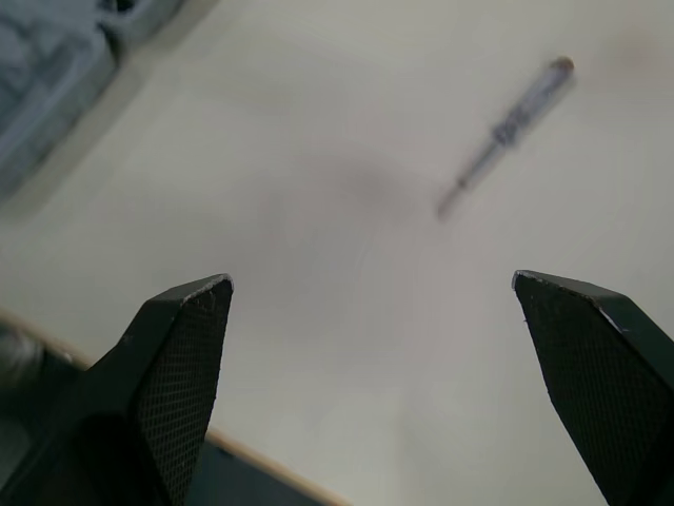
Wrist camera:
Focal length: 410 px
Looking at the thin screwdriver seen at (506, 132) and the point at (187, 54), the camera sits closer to the thin screwdriver seen at (506, 132).
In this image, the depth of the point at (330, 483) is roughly 18.7 centimetres.
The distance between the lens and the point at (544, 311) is 8.9 centimetres.
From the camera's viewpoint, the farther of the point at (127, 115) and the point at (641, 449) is the point at (127, 115).
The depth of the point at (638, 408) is 6.1 centimetres.
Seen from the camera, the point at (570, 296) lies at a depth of 7.8 centimetres.
